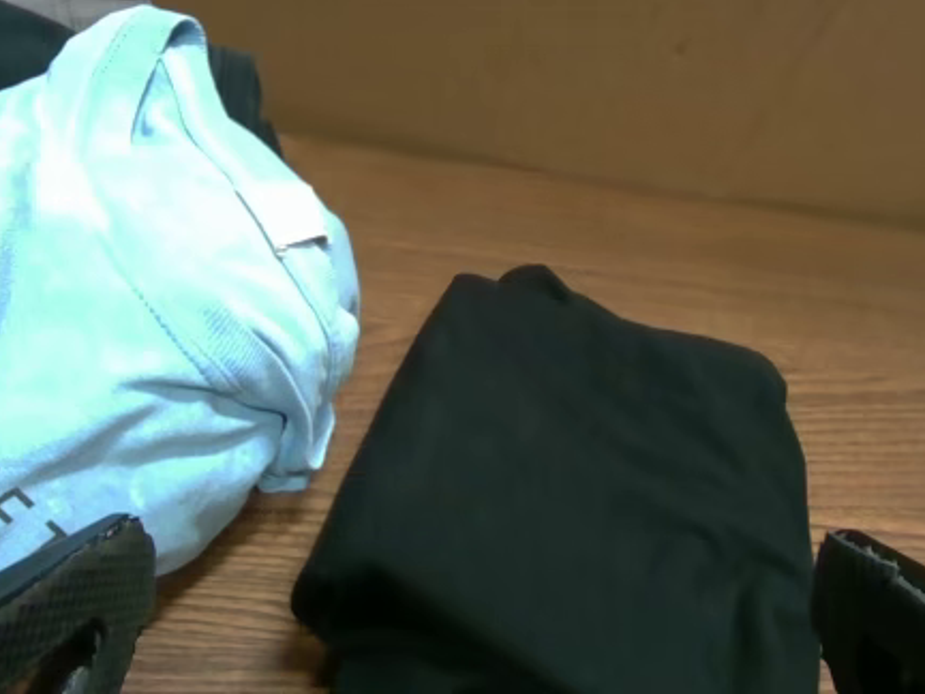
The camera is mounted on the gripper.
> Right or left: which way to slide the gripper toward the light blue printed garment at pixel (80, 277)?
Confirmed: left.
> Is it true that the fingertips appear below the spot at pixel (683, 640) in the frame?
No.
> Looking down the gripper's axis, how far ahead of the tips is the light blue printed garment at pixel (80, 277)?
Approx. 11.1 centimetres.
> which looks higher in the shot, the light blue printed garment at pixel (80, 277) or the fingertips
In the shot, the light blue printed garment at pixel (80, 277) appears higher than the fingertips.
